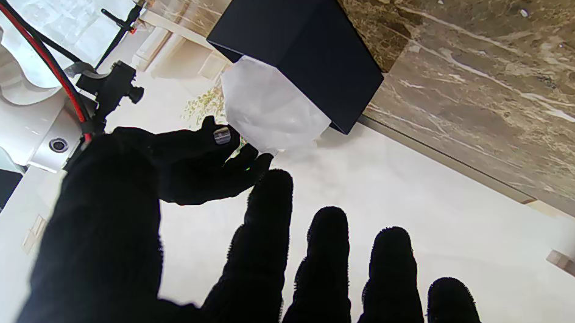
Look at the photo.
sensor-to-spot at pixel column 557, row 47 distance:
18 cm
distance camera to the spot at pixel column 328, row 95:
32 cm
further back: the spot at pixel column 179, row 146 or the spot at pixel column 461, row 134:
The spot at pixel column 461, row 134
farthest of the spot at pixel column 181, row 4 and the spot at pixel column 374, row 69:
The spot at pixel column 181, row 4
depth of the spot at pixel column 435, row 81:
30 cm
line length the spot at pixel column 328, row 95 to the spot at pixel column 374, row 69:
7 cm
